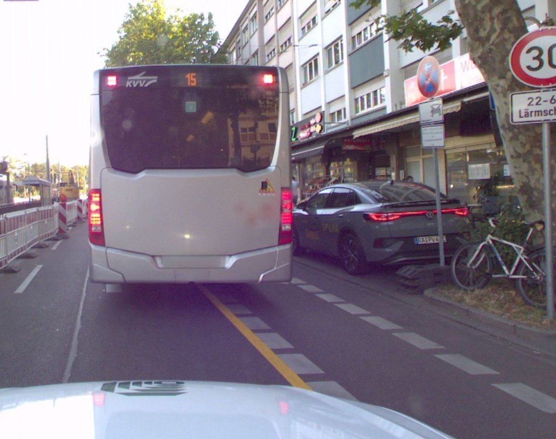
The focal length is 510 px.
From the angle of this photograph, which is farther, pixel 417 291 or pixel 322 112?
pixel 322 112

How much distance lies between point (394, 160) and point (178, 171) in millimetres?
16139

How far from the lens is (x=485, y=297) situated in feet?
23.5

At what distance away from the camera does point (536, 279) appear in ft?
21.7

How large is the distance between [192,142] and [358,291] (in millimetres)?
3620

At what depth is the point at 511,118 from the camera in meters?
6.16

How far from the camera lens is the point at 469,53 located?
687cm

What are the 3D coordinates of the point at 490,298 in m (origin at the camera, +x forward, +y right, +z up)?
(7.10, 2.38, -0.90)

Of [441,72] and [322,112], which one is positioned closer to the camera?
[441,72]

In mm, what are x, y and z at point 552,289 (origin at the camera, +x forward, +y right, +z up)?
(6651, 2807, -716)

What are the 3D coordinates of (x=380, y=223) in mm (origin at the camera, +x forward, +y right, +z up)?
(8977, 1503, -39)

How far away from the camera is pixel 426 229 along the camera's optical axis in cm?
903

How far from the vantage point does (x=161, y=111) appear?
5981 millimetres

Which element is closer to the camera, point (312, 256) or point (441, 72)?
point (441, 72)

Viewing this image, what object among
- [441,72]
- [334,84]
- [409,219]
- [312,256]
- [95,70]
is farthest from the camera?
[334,84]

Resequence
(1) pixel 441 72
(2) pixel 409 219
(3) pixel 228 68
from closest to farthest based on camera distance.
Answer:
(3) pixel 228 68 < (1) pixel 441 72 < (2) pixel 409 219

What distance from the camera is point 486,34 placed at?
21.8 feet

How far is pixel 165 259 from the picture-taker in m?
6.13

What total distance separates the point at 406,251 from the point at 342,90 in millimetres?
17935

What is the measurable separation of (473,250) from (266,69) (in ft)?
11.9

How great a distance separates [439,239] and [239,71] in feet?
15.0

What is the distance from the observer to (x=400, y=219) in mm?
8964

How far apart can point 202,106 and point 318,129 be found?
17402 millimetres
